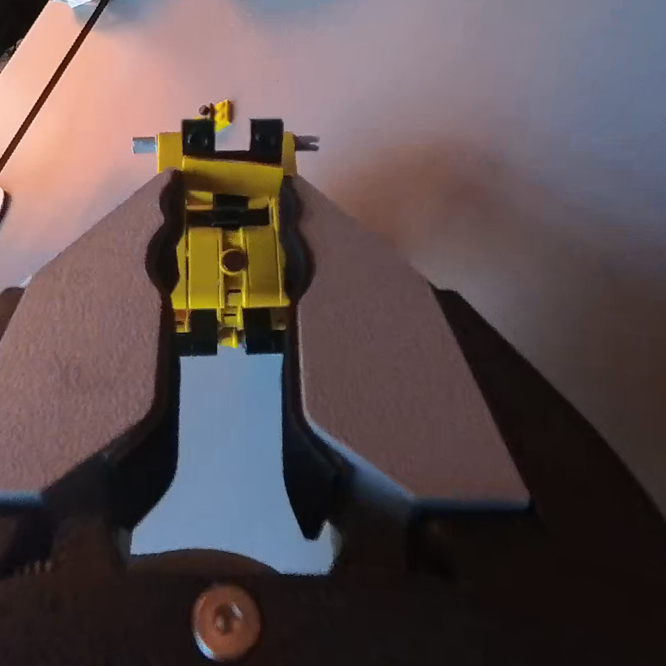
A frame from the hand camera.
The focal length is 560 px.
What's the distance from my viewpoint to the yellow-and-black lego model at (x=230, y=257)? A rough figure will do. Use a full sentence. The depth of the yellow-and-black lego model at (x=230, y=257) is 14 cm.
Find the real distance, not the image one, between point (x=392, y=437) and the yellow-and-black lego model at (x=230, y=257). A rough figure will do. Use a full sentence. The direct distance between point (x=392, y=437) and the yellow-and-black lego model at (x=230, y=257) works out to 7 cm.
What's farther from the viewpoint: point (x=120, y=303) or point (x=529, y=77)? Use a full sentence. Out of point (x=120, y=303) and point (x=529, y=77), the one further from the camera is point (x=529, y=77).
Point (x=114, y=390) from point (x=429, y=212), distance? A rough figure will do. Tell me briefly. Going straight from point (x=114, y=390) to point (x=429, y=212) covers 14 cm.
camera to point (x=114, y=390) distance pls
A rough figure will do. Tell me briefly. Looking through the camera, point (x=114, y=390) is about 7 cm away.
